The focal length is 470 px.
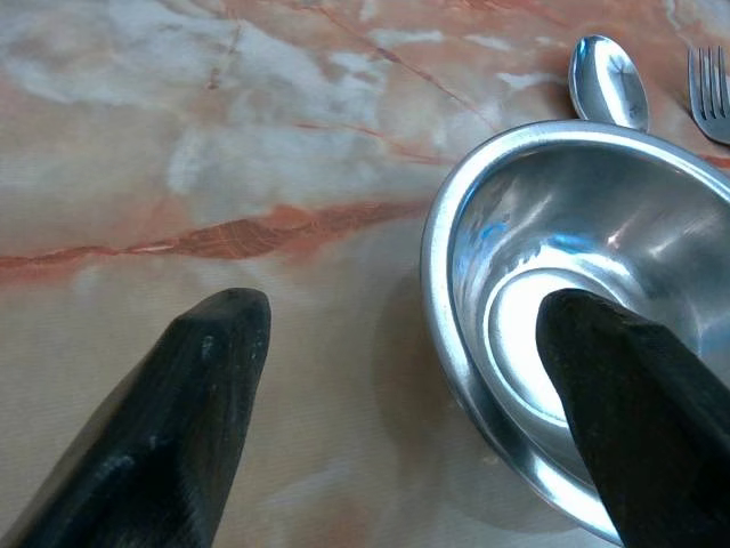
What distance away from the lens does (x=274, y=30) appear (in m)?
0.21

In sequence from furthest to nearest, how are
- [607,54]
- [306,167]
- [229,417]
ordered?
[607,54]
[306,167]
[229,417]

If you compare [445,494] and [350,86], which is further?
[350,86]

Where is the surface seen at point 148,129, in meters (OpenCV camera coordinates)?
(-0.084, -0.055, 0.177)

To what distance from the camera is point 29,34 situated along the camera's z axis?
0.19 metres

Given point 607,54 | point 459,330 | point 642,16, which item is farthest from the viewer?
point 642,16

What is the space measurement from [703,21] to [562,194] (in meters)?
0.21

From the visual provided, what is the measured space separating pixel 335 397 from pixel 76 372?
0.07 m

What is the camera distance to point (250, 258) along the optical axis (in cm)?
15.8

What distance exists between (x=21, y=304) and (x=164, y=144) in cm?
7.3

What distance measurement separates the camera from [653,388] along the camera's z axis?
0.214 ft

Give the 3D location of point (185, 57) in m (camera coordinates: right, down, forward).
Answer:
(-0.078, -0.092, 0.198)

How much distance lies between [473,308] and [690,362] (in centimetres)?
9.1

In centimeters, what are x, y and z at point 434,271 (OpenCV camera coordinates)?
(1.6, -0.1, 11.8)

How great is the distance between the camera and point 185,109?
185 mm

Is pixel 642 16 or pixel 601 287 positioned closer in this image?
pixel 601 287

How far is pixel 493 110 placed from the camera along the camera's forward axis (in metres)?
0.21

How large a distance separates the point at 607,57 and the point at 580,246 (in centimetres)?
10.8

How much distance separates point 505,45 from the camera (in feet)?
0.76

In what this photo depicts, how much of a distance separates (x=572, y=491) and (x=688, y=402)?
0.148 ft

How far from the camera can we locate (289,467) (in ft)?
0.42

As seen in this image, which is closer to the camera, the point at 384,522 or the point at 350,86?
the point at 384,522

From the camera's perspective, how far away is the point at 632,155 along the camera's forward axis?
14.6cm
